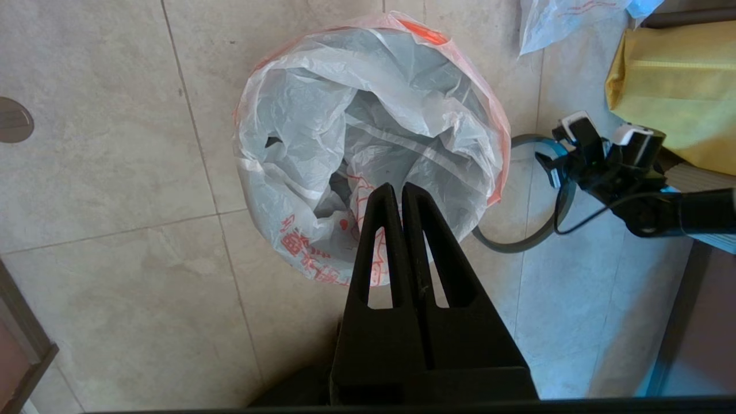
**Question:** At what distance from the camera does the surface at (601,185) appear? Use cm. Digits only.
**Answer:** 53.9

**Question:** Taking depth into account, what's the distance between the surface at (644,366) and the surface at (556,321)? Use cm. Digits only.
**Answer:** 48.0

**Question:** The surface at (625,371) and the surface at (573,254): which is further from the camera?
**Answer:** surface at (625,371)

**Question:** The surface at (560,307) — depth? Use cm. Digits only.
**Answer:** 95.2

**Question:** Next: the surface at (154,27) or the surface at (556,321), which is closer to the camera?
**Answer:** surface at (154,27)

